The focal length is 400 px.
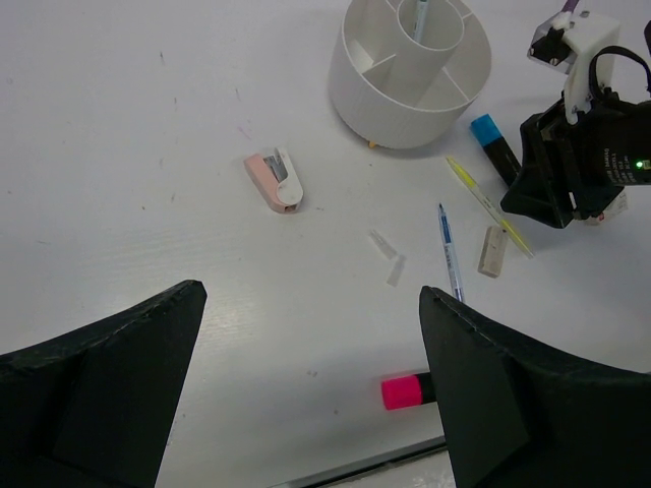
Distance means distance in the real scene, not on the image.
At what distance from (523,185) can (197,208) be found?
1.004ft

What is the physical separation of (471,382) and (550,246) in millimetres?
415

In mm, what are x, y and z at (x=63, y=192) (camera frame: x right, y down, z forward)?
(-241, -51, 364)

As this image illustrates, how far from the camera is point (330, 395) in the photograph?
365mm

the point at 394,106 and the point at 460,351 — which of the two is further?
the point at 394,106

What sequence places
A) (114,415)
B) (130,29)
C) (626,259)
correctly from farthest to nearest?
(626,259)
(130,29)
(114,415)

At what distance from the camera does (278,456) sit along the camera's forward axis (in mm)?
345

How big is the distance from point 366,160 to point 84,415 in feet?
1.267

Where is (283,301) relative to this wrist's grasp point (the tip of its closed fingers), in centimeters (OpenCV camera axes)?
(-3.4, 3.4, 22.8)

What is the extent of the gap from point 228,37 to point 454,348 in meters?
0.442

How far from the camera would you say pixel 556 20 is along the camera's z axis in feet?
0.930

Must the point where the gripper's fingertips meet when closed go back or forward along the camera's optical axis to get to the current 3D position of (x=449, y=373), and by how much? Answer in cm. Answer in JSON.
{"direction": "back", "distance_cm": 3.5}

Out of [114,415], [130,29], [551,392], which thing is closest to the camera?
[551,392]

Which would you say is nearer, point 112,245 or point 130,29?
point 112,245

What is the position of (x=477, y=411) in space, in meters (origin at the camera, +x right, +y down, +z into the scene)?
(0.036, 0.039, 0.093)

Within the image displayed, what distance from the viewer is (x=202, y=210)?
384mm

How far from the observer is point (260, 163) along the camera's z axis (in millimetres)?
384

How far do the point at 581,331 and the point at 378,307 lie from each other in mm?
230

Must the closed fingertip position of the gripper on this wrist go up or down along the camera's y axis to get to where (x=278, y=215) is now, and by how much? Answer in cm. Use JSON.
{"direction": "up", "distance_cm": 4.9}

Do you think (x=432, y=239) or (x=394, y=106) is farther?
(x=432, y=239)

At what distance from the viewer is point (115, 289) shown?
35.2 centimetres

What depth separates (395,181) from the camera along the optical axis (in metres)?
0.431

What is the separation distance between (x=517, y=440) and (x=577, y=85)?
1.005 ft

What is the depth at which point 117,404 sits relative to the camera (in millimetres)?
91

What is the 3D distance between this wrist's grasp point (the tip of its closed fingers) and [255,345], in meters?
0.233

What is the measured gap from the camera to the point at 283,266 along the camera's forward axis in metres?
0.386

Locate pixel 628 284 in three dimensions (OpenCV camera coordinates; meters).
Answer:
(0.349, 0.042, 0.455)
